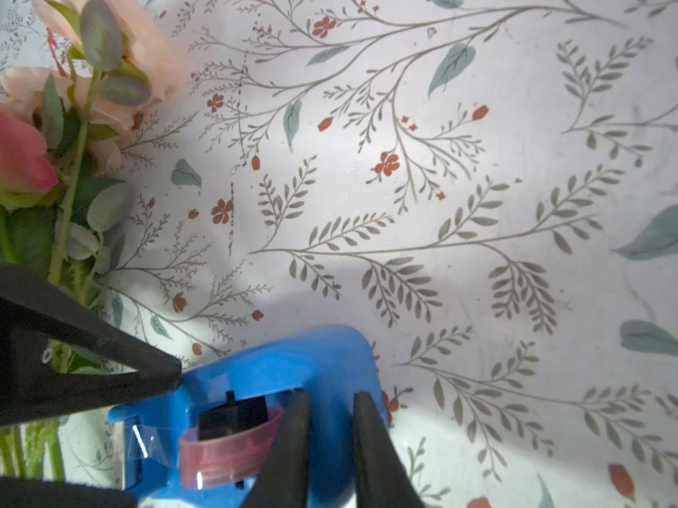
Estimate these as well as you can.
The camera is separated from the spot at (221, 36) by 217 mm.
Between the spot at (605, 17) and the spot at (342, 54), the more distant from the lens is the spot at (342, 54).
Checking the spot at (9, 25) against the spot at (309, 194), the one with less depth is the spot at (309, 194).
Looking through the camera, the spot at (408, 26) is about 168 mm away.
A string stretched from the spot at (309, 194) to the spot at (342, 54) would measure 89 mm.
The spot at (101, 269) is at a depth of 189 mm.
